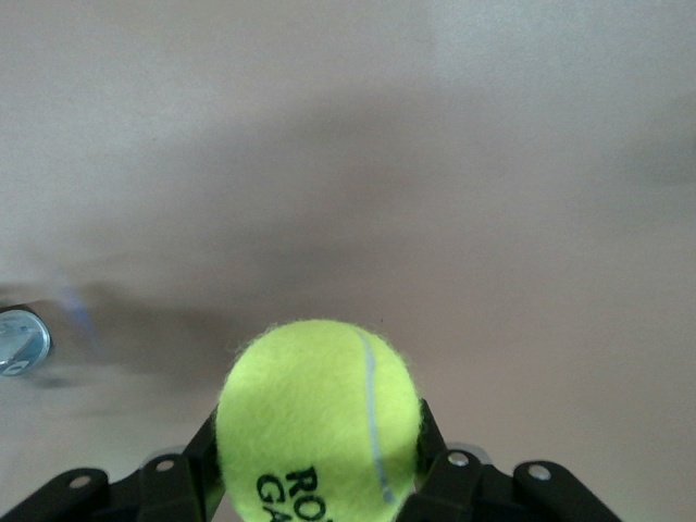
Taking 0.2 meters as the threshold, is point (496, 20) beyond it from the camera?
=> yes
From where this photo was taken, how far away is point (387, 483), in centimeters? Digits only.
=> 10.9
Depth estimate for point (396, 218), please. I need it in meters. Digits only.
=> 0.367
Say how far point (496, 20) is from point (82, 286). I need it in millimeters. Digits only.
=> 468
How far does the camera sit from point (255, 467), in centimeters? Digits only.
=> 10.5
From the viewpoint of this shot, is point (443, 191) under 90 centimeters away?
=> yes
